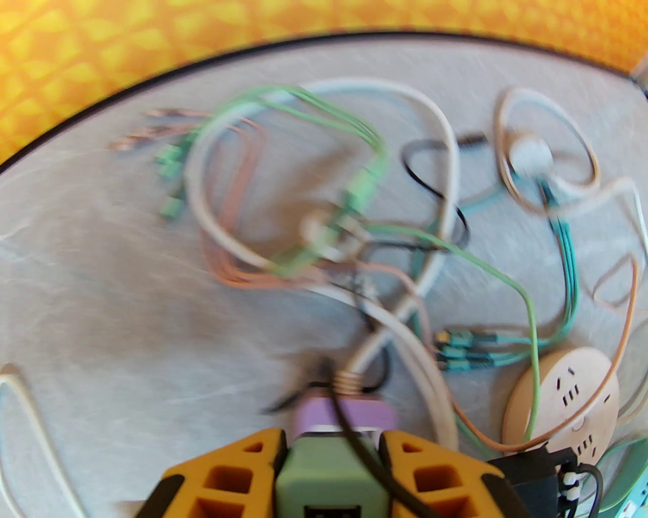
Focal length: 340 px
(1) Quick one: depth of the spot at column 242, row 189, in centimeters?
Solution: Approximately 21.7 cm.
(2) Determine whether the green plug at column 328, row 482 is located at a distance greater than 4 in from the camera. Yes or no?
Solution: No.
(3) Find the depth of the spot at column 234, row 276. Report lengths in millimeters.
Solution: Approximately 199 mm.
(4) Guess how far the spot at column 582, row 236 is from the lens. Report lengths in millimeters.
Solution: Approximately 217 mm.
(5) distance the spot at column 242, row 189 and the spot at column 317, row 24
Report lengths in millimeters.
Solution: Approximately 190 mm.
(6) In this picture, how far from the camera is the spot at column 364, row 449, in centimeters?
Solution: Approximately 7.4 cm.
